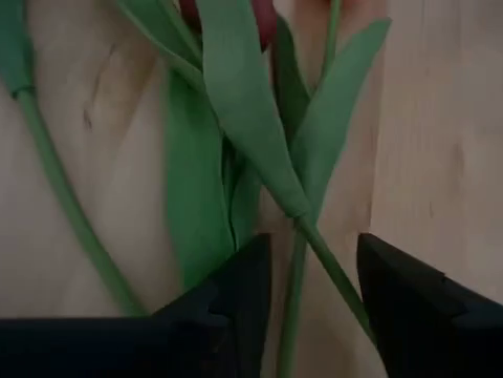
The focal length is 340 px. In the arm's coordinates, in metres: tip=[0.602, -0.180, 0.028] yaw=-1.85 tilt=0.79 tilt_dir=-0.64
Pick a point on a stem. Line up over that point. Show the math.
Stem: pixel (113, 279)
Spot straight below the gripper: (303, 258)
Gap right in the image: about -0.061 m
Gap up in the image: about -0.010 m
Image right, in the arm's axes = (cos(yaw), sin(yaw)) = (cos(-1.85), sin(-1.85)) = (-0.276, -0.961)
Image up, in the arm's axes = (-sin(yaw), cos(yaw)) = (0.961, -0.276)
Move = gap right * image right + gap up * image up = -0.061 * (-0.276, -0.961) + (-0.010) * (0.961, -0.276) = (0.007, 0.061) m
Goal = tip + move = (0.602, -0.180) + (0.007, 0.061) = (0.609, -0.119) m
Length of the move = sqrt(0.007^2 + 0.061^2) = 0.061 m
Lined up before moving (within 0.02 m)? 0.061 >= 0.02, so no
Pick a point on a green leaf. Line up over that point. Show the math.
Green leaf: pixel (197, 218)
Spot straight below the gripper: (303, 258)
Gap right in the image: about -0.038 m
Gap up in the image: about 0.009 m
Image right, in the arm's axes = (cos(yaw), sin(yaw)) = (cos(-1.85), sin(-1.85)) = (-0.276, -0.961)
Image up, in the arm's axes = (-sin(yaw), cos(yaw)) = (0.961, -0.276)
Move = gap right * image right + gap up * image up = -0.038 * (-0.276, -0.961) + 0.009 * (0.961, -0.276) = (0.019, 0.034) m
Goal = tip + move = (0.602, -0.180) + (0.019, 0.034) = (0.621, -0.146) m
Length of the move = sqrt(0.019^2 + 0.034^2) = 0.039 m
Lined up before moving (within 0.02 m)? 0.039 >= 0.02, so no
